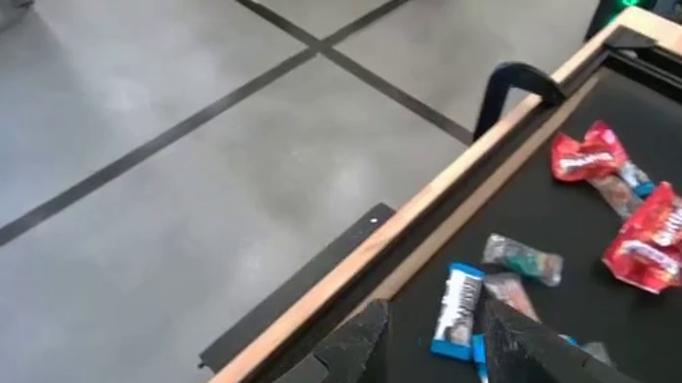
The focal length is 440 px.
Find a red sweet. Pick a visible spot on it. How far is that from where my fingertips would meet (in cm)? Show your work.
Where the fingertips would meet: at (442, 322), depth ≈ 11.0 cm
Red sweet: at (582, 161), depth ≈ 49.8 cm
Ahead = object depth − fingertip depth = 49.8 − 11.0 = 38.8 cm
Right of the fingertips ≈ 19.7 cm
Down from the fingertips ≈ -11.7 cm
Straight-line distance = √(ahead² + right² + down²) = √(38.8² + 19.7² + (-11.7)²) = 45.1 cm
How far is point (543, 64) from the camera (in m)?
2.065
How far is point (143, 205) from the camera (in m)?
1.536
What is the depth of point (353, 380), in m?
0.065
